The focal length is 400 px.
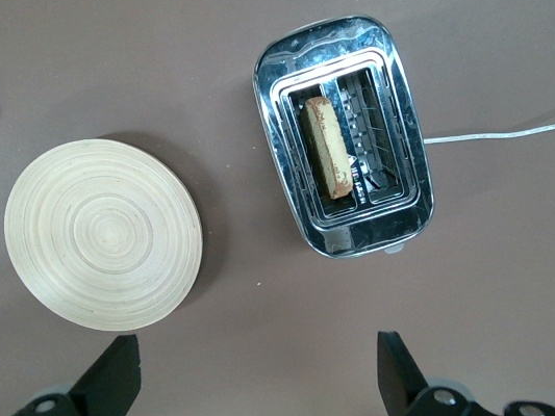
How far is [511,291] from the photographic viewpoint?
637 mm

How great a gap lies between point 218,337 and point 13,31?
1.848ft

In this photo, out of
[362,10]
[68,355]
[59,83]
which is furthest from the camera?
[68,355]

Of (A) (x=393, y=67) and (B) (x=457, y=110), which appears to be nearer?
(A) (x=393, y=67)

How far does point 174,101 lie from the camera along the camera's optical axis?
1.948ft

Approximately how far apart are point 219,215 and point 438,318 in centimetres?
39.3

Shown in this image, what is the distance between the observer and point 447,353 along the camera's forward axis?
2.195 ft

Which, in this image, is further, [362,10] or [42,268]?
[42,268]

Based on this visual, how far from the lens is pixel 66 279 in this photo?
0.65 metres

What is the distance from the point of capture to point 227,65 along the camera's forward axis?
1.892 ft

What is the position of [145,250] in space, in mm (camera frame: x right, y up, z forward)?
(-208, -66, 639)

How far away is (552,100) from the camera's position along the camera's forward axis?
0.56 metres

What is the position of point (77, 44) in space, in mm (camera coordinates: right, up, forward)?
(-291, 239, 580)

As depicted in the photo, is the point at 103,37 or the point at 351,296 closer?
the point at 103,37

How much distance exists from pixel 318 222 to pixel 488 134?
32.0cm

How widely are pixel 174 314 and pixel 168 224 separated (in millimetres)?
165

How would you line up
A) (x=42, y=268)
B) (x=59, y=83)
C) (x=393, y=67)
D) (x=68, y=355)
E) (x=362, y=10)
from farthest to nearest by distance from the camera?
(x=68, y=355), (x=42, y=268), (x=59, y=83), (x=362, y=10), (x=393, y=67)

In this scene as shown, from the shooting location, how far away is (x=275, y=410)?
0.71m

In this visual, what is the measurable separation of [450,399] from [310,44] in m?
0.36

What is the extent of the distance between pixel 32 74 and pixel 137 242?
0.29m

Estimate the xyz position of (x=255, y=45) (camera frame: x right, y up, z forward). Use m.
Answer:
(-0.031, 0.233, 0.568)

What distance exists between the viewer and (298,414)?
712mm

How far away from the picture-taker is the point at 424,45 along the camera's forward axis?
1.821 ft
